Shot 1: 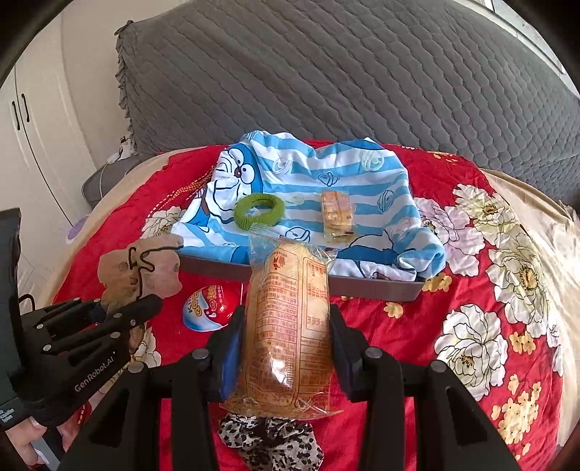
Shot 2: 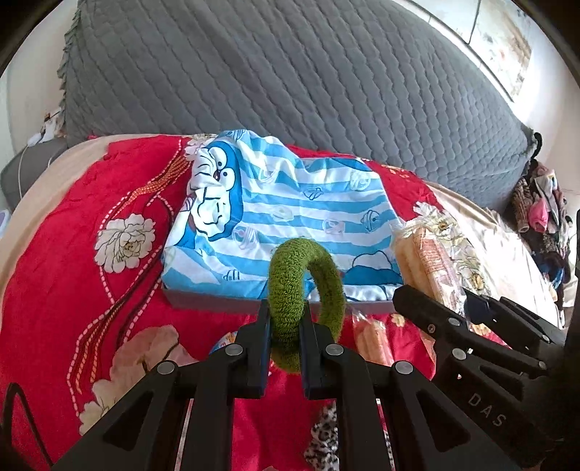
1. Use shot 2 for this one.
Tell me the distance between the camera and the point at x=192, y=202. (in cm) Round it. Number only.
23
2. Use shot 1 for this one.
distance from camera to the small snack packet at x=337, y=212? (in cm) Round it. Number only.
27
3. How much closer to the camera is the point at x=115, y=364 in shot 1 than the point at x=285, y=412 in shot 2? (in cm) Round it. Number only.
8
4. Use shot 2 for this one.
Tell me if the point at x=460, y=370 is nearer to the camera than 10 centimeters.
yes
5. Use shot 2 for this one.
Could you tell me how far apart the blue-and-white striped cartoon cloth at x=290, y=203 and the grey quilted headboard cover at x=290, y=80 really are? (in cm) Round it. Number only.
35
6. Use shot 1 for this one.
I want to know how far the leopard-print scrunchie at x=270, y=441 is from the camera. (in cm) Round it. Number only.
13
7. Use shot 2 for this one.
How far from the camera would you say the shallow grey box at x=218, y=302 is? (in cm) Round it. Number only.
20
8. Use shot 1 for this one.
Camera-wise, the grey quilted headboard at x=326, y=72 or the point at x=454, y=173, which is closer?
point at x=454, y=173
